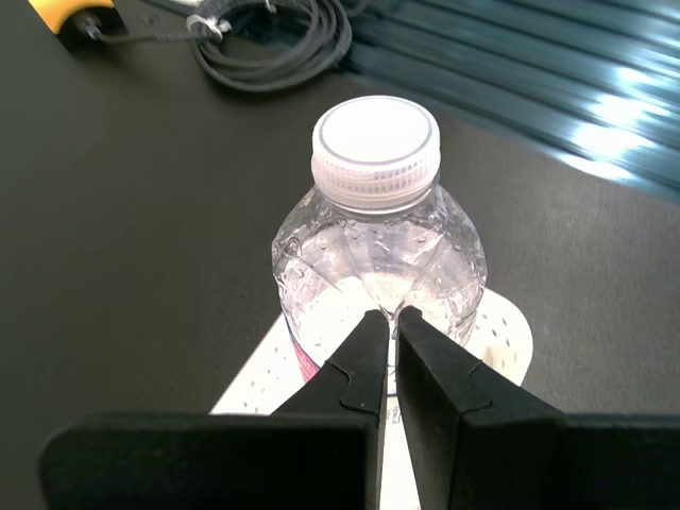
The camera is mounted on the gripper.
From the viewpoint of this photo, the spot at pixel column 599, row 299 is 0.296 meters away.
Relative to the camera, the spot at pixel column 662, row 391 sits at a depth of 0.266 meters.
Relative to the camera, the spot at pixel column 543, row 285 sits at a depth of 0.303 meters.
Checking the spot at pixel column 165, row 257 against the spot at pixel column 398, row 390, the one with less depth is the spot at pixel column 398, row 390.
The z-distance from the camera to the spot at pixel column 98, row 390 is 0.290 meters.
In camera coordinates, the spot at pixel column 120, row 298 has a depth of 0.321 meters.
